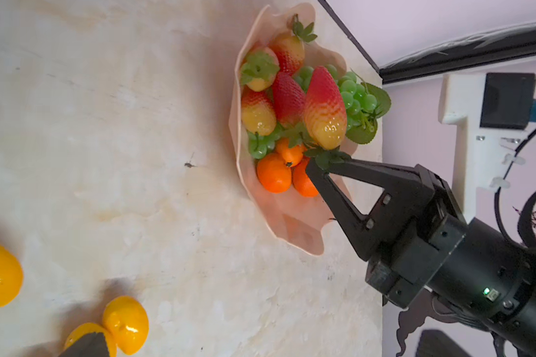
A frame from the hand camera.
the strawberry near (324, 111) tip-to-tip length = 2.2 inches.
spatial distance the strawberry near (324, 111) to the fruit bowl near (295, 217) = 6.7 inches.
the strawberry near (324, 111) span across = 1.2 inches.
farther from camera (the strawberry near (324, 111) vs the fruit bowl near (295, 217)) = The fruit bowl.
